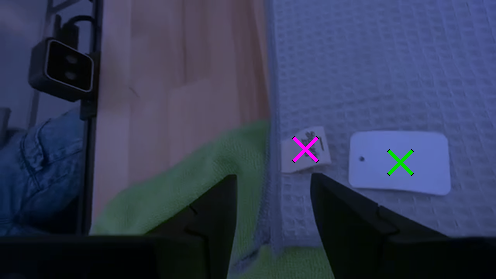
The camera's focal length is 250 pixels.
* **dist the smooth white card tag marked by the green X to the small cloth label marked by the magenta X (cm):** 6
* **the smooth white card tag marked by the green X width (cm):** 4
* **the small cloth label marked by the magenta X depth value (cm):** 18
